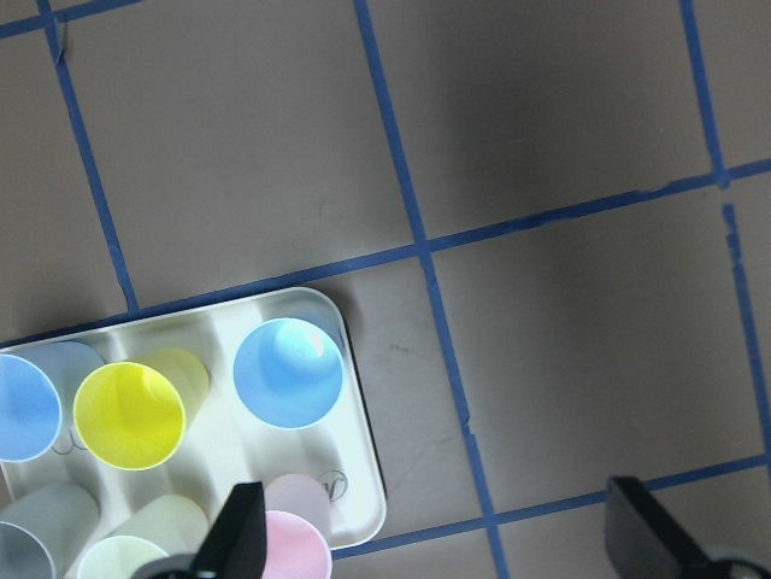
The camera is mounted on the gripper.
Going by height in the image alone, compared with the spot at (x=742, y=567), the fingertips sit higher.
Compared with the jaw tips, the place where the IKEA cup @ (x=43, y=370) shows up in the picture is higher.
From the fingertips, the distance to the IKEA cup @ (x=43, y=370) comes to 13 inches.
